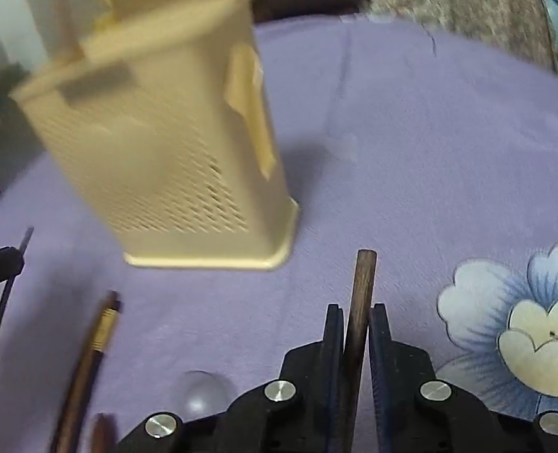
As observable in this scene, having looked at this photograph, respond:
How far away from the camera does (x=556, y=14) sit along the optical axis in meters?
0.64

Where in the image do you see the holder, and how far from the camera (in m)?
(165, 153), 0.191 m

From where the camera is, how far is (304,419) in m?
0.07

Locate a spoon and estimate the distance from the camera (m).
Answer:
[206, 392], 0.199 m

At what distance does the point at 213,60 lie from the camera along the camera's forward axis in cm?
15.3

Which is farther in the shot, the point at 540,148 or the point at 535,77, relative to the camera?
the point at 535,77

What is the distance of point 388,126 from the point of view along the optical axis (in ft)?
1.04

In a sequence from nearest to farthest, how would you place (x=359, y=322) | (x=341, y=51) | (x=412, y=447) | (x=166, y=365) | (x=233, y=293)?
1. (x=412, y=447)
2. (x=359, y=322)
3. (x=166, y=365)
4. (x=233, y=293)
5. (x=341, y=51)

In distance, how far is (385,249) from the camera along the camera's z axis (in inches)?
9.11

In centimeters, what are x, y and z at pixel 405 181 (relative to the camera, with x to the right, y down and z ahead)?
(9.0, -3.2, 26.6)

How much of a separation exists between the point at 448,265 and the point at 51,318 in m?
0.30

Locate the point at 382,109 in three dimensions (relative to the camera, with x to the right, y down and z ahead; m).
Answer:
(0.094, -0.109, 0.339)

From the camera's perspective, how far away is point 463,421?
2.37 inches

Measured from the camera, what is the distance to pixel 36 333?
0.26 m

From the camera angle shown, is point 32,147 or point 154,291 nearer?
point 154,291

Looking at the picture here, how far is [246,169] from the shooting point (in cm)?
19.9

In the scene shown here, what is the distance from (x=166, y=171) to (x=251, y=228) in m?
0.06

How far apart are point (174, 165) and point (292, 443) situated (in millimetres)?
161

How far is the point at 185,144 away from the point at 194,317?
0.358 feet
